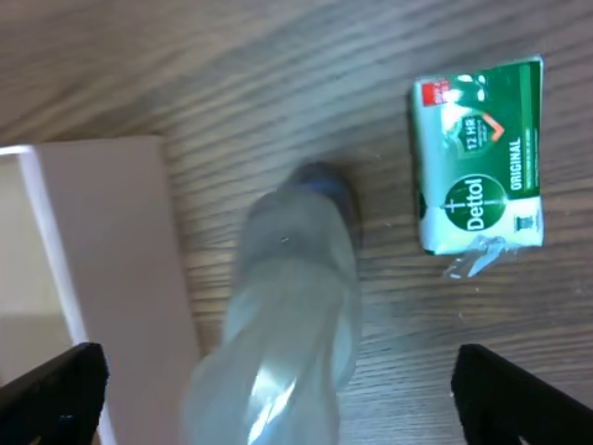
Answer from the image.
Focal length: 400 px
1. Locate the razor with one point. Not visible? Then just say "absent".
absent
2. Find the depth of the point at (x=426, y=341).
24.9 cm
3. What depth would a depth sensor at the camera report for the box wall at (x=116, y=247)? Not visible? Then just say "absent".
19.1 cm
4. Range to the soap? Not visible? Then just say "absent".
19.4 cm
